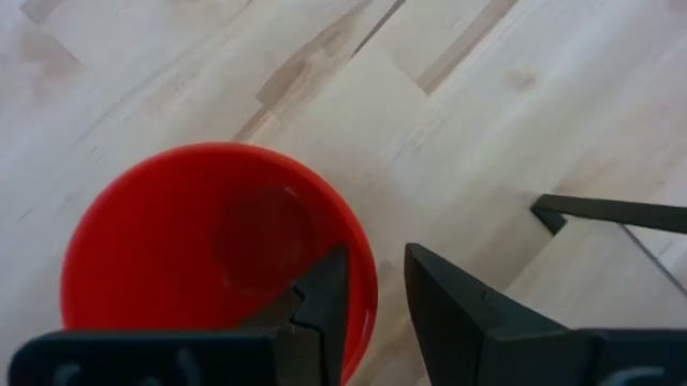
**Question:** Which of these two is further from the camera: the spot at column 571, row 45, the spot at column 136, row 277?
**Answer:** spot at column 571, row 45

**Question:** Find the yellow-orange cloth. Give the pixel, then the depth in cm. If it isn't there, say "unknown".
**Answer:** unknown

